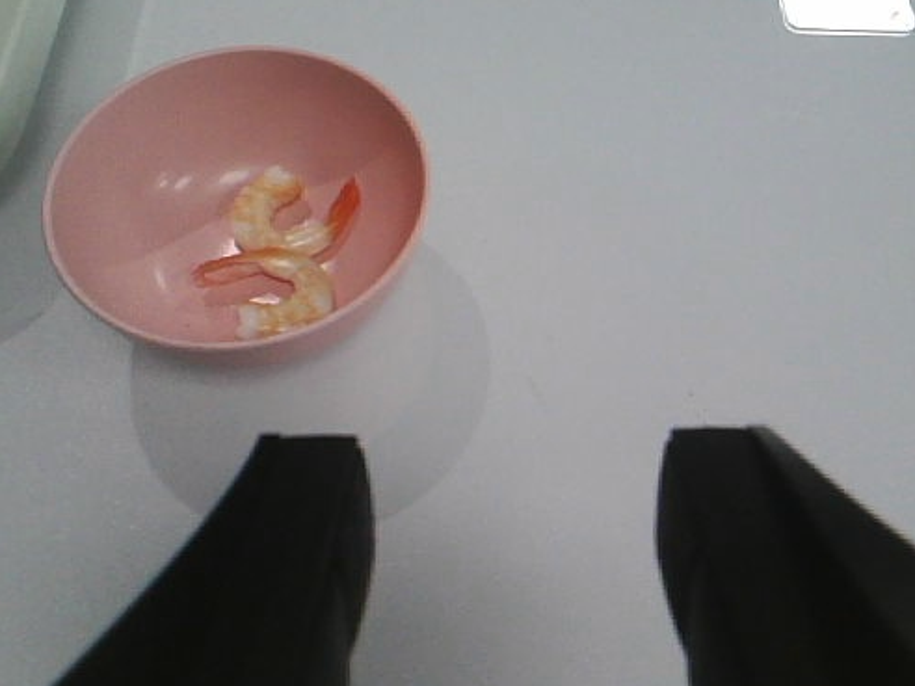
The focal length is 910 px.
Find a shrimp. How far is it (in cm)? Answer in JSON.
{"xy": [261, 320], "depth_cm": 34.6}
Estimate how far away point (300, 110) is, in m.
0.374
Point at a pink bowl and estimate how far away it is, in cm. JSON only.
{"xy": [149, 173], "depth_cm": 36.0}
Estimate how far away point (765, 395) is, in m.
0.359
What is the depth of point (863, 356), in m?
0.370
